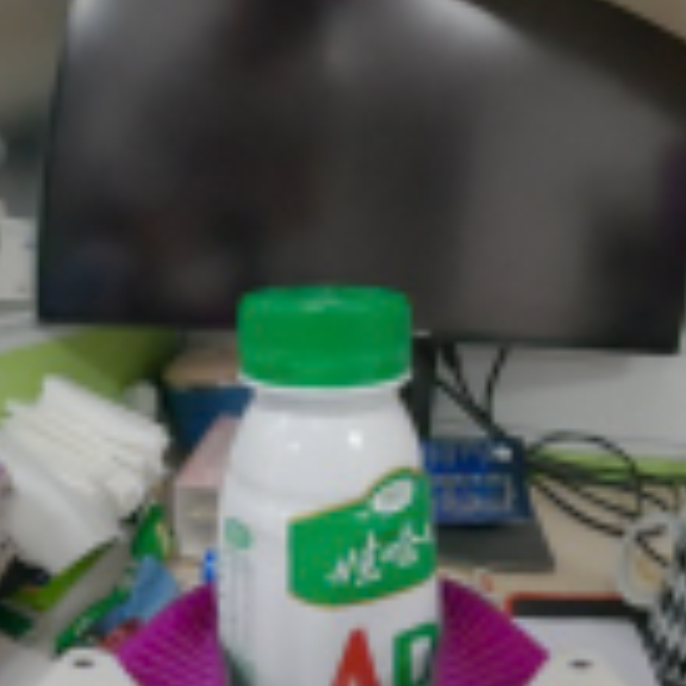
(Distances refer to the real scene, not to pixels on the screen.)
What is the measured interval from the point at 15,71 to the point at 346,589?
1.275 feet

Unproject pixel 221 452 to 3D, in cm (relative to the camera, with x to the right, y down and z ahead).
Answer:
(-8.4, 7.5, 36.6)

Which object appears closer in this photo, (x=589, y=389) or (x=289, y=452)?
(x=289, y=452)

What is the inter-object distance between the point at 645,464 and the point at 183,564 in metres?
0.472

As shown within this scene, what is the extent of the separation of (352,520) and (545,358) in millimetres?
474

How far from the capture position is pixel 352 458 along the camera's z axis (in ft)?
0.305

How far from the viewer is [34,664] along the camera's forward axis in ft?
0.609

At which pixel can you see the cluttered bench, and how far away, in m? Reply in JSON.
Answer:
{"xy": [657, 651], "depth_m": 0.240}

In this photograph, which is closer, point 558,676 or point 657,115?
point 558,676

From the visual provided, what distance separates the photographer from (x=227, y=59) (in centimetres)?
33.4

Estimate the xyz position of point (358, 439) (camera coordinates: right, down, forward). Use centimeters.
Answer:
(0.3, 1.7, 9.4)

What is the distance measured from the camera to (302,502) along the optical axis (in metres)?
0.091

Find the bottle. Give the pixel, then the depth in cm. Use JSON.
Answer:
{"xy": [333, 576], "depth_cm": 9.0}

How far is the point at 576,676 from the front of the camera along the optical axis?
0.080 meters

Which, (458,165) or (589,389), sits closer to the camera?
(458,165)

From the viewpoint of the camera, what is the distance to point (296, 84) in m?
0.346

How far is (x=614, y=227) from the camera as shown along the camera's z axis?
0.409m

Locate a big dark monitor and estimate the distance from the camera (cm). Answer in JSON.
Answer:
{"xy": [427, 102], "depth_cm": 36.5}

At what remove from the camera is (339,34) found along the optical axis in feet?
1.129

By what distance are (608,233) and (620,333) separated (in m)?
0.087
